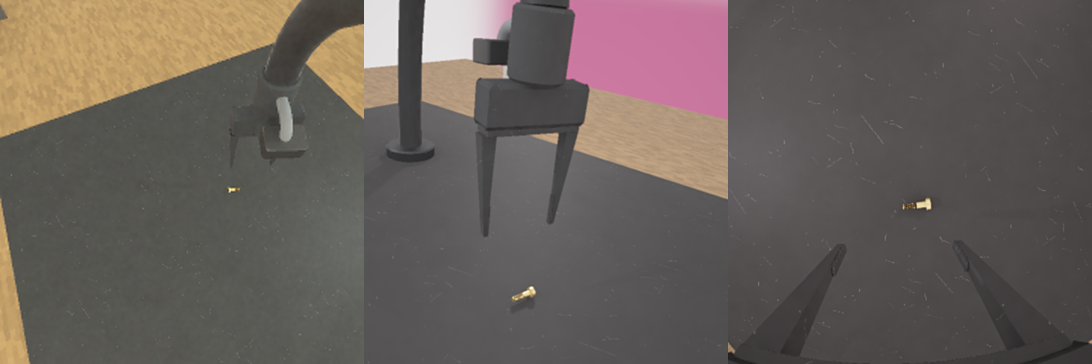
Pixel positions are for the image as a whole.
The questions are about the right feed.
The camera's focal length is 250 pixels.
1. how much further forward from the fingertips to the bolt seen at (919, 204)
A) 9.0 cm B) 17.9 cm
A
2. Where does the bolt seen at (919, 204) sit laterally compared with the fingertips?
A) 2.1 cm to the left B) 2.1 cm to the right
B
